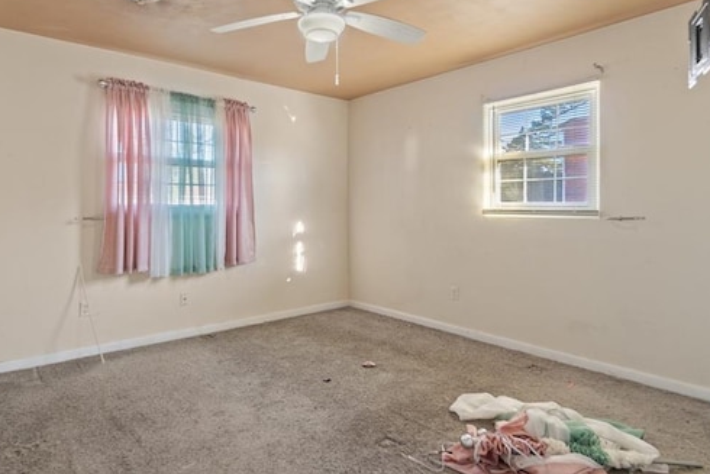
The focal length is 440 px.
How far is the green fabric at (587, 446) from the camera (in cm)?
215.2
